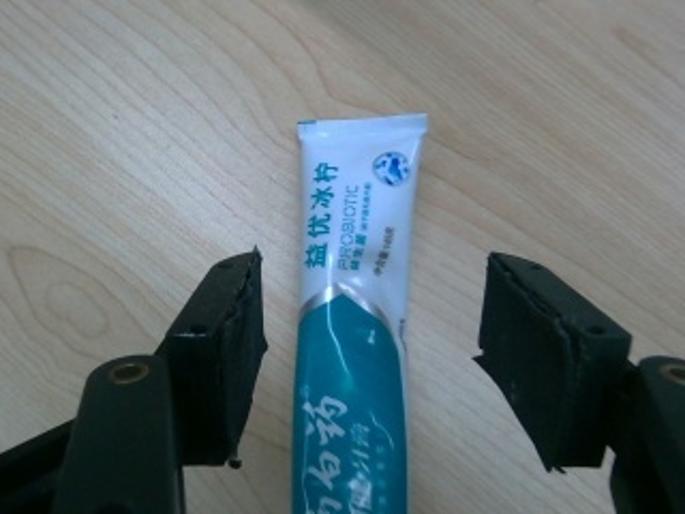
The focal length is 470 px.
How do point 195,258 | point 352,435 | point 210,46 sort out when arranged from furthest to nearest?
1. point 210,46
2. point 195,258
3. point 352,435

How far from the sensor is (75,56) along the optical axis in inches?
7.09

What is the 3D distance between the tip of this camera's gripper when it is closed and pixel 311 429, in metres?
0.050

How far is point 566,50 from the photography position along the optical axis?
0.195m

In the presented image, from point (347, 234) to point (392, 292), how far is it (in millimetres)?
24

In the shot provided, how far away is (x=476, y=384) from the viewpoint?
0.161m

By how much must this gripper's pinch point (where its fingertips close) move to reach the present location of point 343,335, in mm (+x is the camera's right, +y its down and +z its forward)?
(-6, 17, 27)

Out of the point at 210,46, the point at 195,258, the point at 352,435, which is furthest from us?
the point at 210,46

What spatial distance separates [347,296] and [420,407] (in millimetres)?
48

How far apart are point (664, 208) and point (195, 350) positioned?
188 mm

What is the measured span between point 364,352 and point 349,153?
2.56 inches

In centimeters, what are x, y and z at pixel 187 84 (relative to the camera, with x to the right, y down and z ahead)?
(-6.0, -6.7, 17.8)

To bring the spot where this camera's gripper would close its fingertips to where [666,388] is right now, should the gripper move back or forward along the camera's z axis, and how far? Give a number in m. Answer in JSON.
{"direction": "back", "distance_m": 0.049}

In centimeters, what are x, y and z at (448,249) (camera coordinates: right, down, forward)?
(3.9, -0.3, 17.1)

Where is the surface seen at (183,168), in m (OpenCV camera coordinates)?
(-0.058, -0.033, 0.169)

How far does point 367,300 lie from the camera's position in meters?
0.146

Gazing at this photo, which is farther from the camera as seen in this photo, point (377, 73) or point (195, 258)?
point (377, 73)

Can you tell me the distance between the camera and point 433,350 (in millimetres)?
162

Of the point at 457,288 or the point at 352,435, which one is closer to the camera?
the point at 352,435

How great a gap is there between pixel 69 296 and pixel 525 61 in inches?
7.71

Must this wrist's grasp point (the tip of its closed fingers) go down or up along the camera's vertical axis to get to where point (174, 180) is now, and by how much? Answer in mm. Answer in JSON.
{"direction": "up", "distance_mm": 34}

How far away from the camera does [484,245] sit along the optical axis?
6.78 inches

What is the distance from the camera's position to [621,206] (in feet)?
0.592

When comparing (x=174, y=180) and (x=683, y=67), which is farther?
(x=683, y=67)

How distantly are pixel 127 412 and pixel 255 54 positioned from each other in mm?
159

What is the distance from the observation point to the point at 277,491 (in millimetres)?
148

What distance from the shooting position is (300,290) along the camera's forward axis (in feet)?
0.485
